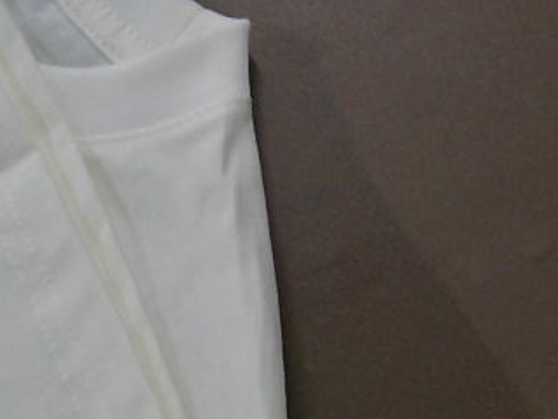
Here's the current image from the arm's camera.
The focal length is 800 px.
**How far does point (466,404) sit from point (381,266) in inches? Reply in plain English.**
1.6 in

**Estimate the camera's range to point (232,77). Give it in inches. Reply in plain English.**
Approximately 8.5 in.

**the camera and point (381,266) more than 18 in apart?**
Nope

